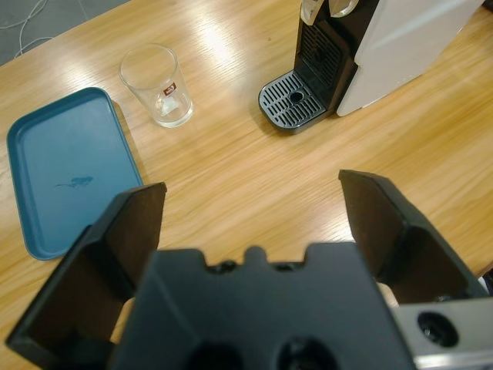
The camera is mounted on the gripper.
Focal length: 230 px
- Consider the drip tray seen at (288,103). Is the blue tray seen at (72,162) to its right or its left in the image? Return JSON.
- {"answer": "left"}
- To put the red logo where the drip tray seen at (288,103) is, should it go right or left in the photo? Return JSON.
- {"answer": "right"}
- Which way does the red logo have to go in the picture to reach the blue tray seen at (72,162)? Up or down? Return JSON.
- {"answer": "down"}
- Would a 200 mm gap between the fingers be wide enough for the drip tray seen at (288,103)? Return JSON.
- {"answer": true}
